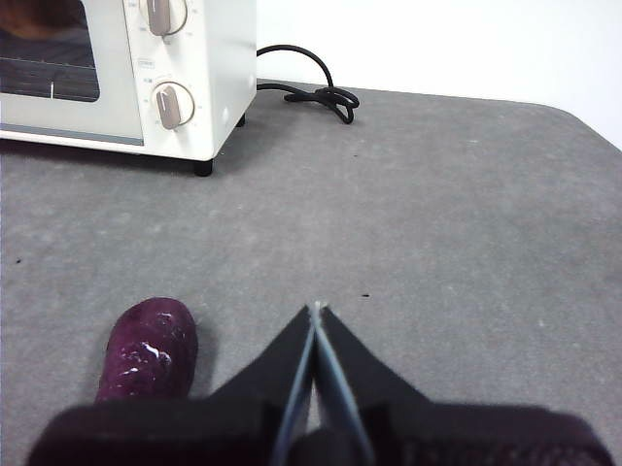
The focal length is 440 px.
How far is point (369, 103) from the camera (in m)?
0.693
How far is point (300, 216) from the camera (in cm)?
39.6
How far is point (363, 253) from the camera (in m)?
0.359
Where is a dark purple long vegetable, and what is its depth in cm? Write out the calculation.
Position in the image: (152, 349)
Edges: (107, 349), (196, 349)
Apparent size = 196 − 107 = 89 px
Real size ≈ 4.3 cm
Distance = focal length × real size / apparent size = 440 × 4.3 / 89 = 21.3 cm
